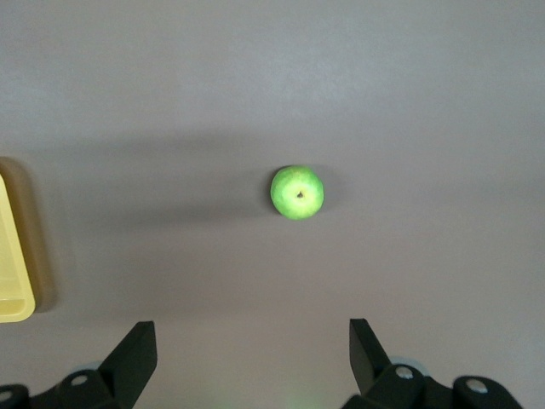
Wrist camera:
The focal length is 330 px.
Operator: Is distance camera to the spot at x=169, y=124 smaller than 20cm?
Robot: No.
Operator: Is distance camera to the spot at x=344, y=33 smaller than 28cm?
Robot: No.
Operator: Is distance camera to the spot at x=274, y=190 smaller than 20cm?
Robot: No.
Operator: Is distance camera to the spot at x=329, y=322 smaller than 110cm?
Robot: Yes.
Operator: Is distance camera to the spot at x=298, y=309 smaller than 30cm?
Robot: No.
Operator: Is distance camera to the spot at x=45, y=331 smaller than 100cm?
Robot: Yes.
